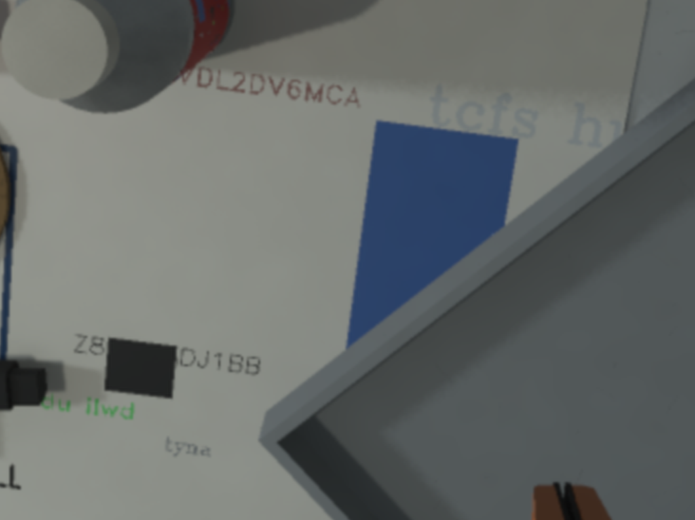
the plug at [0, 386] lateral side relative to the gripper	Left.
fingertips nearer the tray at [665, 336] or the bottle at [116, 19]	The bottle.
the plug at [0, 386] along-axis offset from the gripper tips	11.1 inches.
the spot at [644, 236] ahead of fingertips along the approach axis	11.6 inches.
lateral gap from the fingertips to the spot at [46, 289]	7.2 inches to the left.
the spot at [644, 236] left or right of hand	Right.
